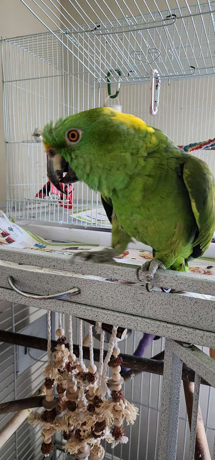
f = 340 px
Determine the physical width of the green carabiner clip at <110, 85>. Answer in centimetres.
2.4 centimetres

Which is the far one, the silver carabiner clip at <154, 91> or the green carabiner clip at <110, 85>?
the green carabiner clip

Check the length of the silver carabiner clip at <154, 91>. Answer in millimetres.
72 millimetres

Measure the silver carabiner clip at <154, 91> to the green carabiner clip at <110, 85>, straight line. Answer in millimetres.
150 millimetres

